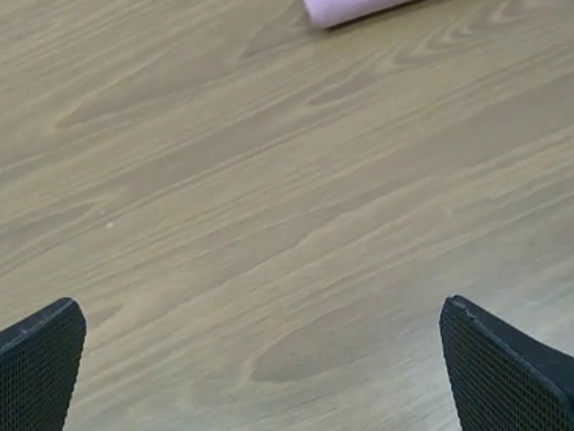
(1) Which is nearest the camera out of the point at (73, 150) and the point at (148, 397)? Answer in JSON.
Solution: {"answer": "point at (148, 397)"}
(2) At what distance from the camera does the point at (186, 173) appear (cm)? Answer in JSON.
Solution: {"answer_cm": 37.6}
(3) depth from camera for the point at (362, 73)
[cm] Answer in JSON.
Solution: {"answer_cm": 38.1}
